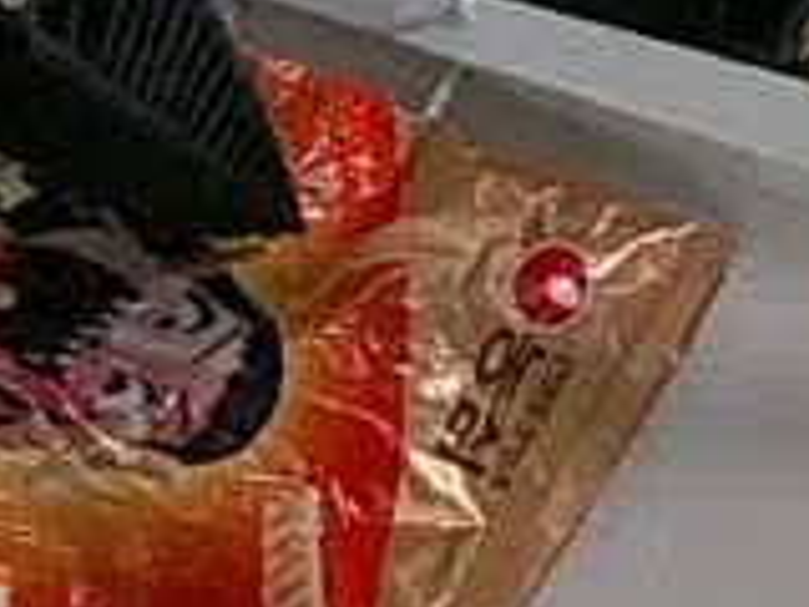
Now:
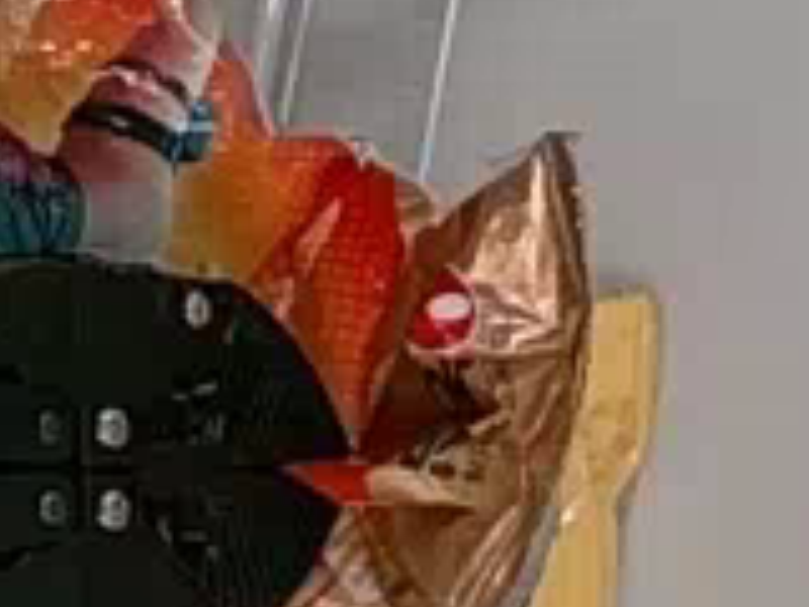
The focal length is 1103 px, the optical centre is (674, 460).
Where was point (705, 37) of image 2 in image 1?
out of view
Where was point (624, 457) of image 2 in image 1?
out of view
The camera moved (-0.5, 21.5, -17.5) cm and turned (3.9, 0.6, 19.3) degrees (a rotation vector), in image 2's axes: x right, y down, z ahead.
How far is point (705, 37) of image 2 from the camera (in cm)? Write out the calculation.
In image 1: out of view, so can't triangulate
Depth ≈ 36.3 cm
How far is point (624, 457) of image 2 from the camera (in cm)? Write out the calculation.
In image 1: out of view, so can't triangulate
Depth ≈ 33.7 cm
